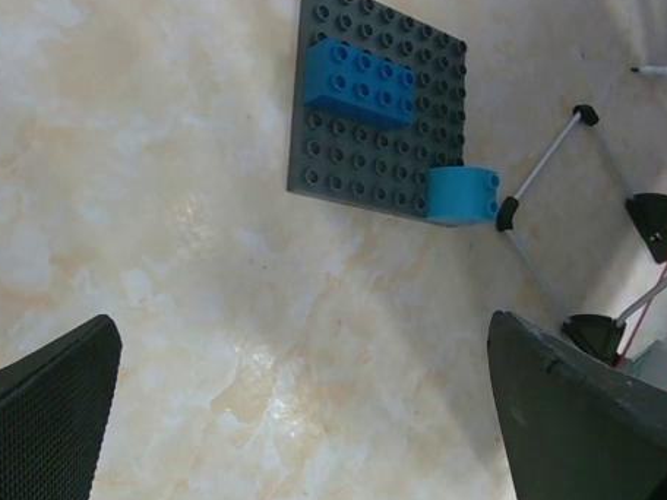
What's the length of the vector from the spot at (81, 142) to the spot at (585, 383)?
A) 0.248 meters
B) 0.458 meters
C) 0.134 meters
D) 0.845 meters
A) 0.248 meters
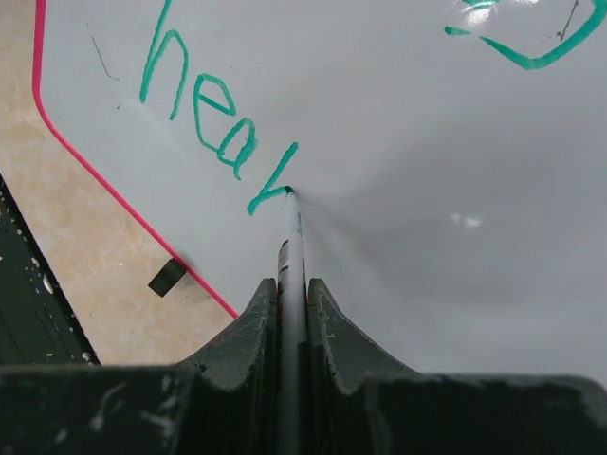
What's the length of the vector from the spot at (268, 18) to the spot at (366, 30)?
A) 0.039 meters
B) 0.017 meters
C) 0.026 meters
A) 0.039 meters
